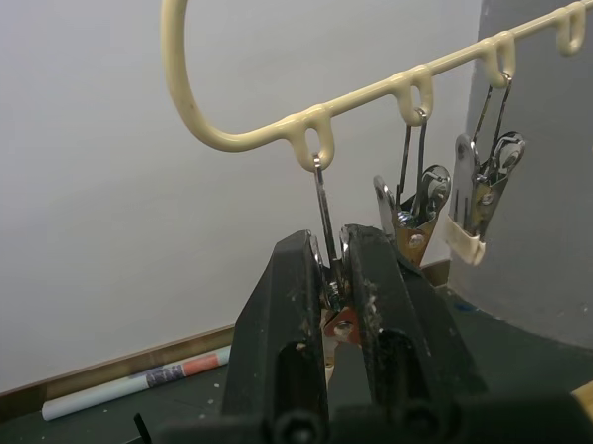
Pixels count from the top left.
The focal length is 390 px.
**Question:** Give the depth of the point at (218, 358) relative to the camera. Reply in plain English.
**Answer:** Roughly 95.0 cm.

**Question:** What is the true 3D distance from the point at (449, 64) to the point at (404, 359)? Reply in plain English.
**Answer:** Looks like 12.5 cm.

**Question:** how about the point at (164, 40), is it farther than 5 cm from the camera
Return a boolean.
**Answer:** true

